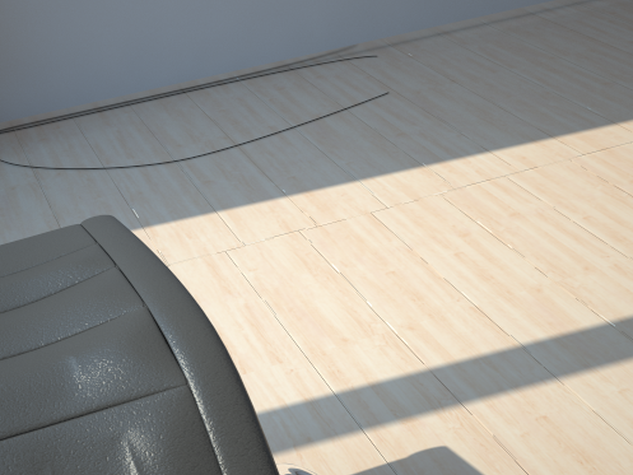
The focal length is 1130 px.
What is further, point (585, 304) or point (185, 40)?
point (185, 40)

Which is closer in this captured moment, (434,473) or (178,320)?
(178,320)

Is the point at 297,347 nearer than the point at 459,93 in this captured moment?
Yes

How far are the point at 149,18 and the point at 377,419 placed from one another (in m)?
2.69

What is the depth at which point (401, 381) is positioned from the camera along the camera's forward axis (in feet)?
9.17

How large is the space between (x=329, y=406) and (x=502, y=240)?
964mm

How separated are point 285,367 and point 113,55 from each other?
235cm

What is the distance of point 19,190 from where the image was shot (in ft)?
13.7

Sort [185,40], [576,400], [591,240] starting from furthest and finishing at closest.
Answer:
1. [185,40]
2. [591,240]
3. [576,400]

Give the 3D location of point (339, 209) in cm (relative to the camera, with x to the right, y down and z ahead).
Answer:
(8, -9, 374)

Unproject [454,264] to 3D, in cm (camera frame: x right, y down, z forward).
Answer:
(40, 8, 332)

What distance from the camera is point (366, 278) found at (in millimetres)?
3294

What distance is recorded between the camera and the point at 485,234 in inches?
136

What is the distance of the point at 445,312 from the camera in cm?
307

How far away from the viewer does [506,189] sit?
3748 millimetres

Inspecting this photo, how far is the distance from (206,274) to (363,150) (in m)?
1.00

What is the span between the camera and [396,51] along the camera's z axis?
5.20 m

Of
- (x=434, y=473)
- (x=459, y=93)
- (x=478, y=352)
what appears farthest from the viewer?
(x=459, y=93)

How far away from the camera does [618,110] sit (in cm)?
427

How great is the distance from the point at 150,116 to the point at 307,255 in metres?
1.55

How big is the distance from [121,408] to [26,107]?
3.37 metres

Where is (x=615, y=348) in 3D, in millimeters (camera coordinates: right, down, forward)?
(751, 279, 2832)

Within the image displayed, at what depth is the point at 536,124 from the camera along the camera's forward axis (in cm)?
423
